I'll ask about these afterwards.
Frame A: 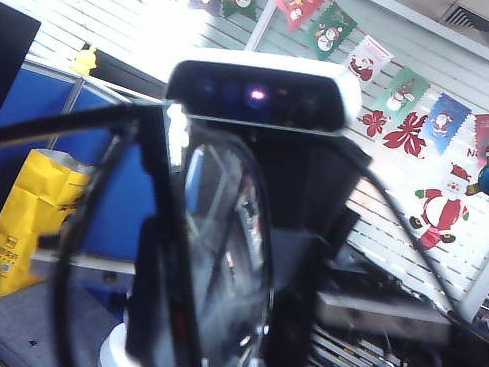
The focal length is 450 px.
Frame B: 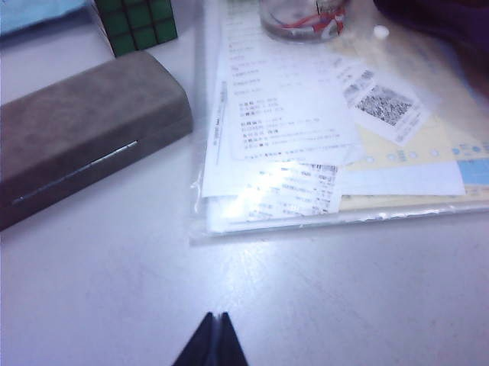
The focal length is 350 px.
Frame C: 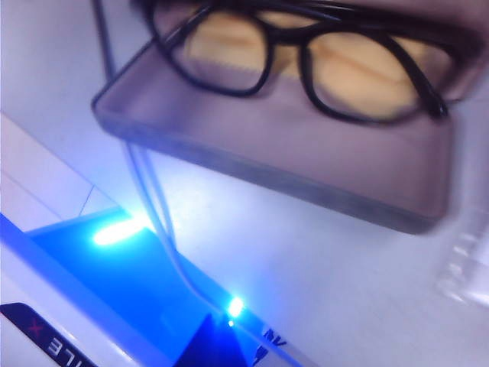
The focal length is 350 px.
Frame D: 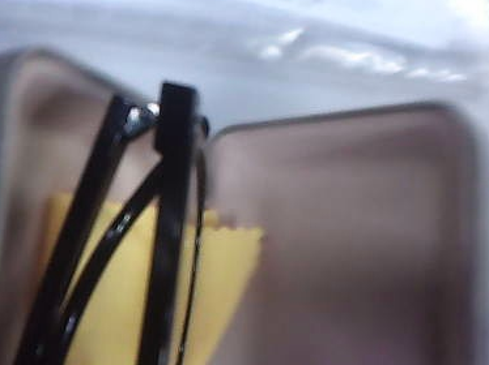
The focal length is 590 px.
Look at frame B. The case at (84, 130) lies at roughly 0.7 ft from the camera.
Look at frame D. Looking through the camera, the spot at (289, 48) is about 0.5 ft away.
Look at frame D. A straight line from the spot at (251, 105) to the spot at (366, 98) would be 0.1 ft long.
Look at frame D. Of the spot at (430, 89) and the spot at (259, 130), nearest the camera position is the spot at (259, 130).
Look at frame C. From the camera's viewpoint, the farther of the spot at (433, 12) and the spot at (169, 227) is the spot at (169, 227).
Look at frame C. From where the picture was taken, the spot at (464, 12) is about 0.5 ft away.
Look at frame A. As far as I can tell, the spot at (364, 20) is 6.8 ft from the camera.
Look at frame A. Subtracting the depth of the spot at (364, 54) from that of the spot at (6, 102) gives -4.2 ft.
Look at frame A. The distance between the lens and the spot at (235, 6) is 7.2 ft.
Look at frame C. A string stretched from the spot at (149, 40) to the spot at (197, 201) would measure 0.3 ft.
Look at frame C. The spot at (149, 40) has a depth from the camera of 0.7 ft.
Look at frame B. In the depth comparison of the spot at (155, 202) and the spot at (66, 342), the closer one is the spot at (66, 342).
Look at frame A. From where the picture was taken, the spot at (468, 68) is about 6.5 ft away.
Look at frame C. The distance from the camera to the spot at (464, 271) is 0.6 ft.
